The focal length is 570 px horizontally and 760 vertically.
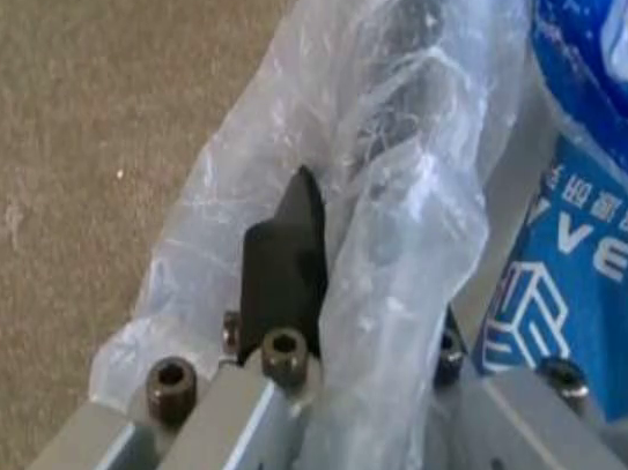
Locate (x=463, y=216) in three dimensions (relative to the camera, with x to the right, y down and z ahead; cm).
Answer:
(2.8, -0.3, 11.0)

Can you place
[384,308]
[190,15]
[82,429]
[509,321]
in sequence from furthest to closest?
[190,15] → [509,321] → [384,308] → [82,429]

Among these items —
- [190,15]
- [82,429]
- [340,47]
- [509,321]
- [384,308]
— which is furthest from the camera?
[190,15]

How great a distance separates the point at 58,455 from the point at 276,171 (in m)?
0.082

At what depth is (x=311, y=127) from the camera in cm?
14.1

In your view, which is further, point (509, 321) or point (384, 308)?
point (509, 321)

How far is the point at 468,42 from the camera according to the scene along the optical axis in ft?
0.383

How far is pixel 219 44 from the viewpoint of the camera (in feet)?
1.548

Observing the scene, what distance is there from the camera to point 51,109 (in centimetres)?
41.7

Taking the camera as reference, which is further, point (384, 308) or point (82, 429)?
point (384, 308)

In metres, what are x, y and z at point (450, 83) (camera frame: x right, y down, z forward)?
(0.026, -0.022, 0.113)

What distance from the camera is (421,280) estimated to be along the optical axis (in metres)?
0.105

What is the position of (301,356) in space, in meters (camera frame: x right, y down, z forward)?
(-0.003, 0.016, 0.103)

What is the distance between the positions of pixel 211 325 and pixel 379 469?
57 mm

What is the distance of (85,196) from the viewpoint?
411mm

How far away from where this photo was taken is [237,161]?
0.152 metres

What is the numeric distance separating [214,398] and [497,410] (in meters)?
0.044

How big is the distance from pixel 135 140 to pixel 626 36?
363mm

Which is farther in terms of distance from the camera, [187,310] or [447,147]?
[187,310]

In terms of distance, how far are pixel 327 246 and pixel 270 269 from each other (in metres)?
0.013

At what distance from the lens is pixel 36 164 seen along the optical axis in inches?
15.93

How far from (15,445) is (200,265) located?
29.4 cm

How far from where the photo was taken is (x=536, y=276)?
158 millimetres
